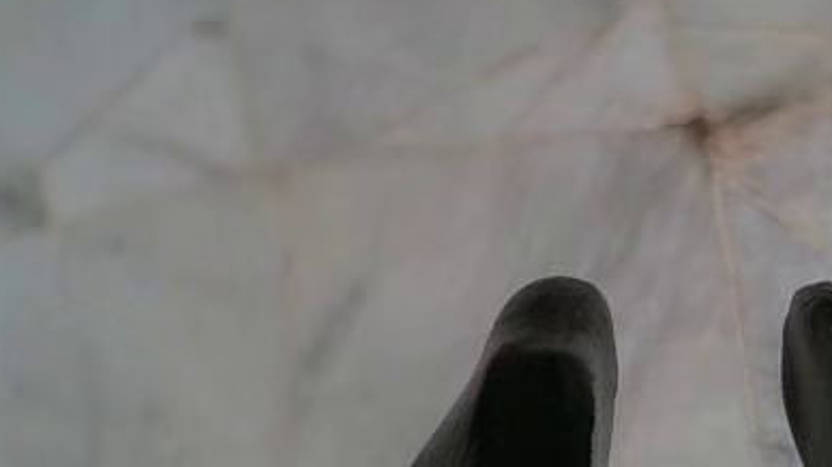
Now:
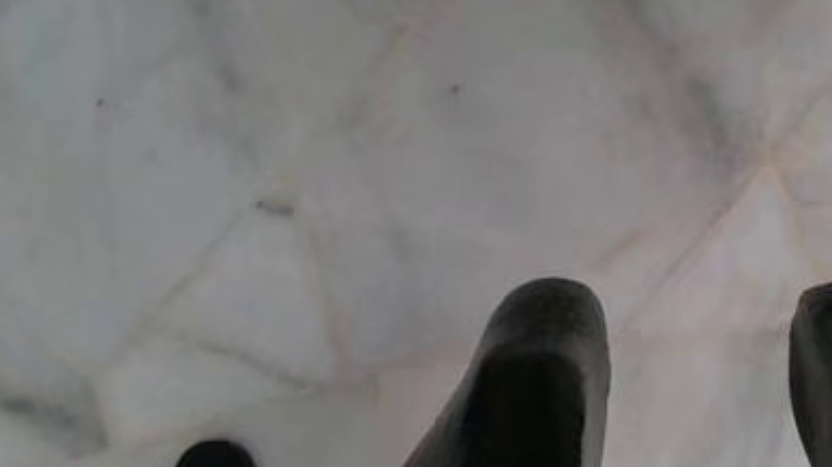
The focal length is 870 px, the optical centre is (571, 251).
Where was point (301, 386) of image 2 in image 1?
[219, 176]
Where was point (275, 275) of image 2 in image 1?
[204, 84]
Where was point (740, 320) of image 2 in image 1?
[614, 121]
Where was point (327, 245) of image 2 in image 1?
[252, 59]
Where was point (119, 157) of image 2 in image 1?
out of view
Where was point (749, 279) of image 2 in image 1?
[625, 87]
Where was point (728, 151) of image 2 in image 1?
out of view
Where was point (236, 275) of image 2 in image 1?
[170, 84]
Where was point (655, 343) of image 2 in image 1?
[536, 140]
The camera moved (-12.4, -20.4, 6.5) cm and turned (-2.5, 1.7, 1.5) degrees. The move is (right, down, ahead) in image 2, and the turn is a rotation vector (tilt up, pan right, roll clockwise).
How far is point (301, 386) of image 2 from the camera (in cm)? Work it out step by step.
In image 1: (219, 176)
Lens distortion: small
Corrected for the turn = (219, 176) rotated by (2.5, -1.7, -1.5) degrees = (185, 146)
Parallax in y = 146 - 386 = -240 px
Pixels from centre = 146 - 251 = -105 px
Depth = (focal length * move down - pixels from centre * move ahead) / parallax = (870 * (-20.4) - (-105) * 6.5) / (-240) = (-17748 - (-682.5)) / (-240) = -17065.5 / (-240) = 71.1 cm
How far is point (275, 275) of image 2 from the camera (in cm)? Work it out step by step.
In image 1: (204, 84)
Lens distortion: small
Corrected for the turn = (204, 84) rotated by (2.5, -1.7, -1.5) degrees = (165, 52)
Parallax in y = 52 - 275 = -223 px
Pixels from centre = 52 - 251 = -199 px
Depth = (focal length * move down - pixels from centre * move ahead) / parallax = (870 * (-20.4) - (-199) * 6.5) / (-223) = (-17748 - (-1293.5)) / (-223) = -16454.5 / (-223) = 73.8 cm
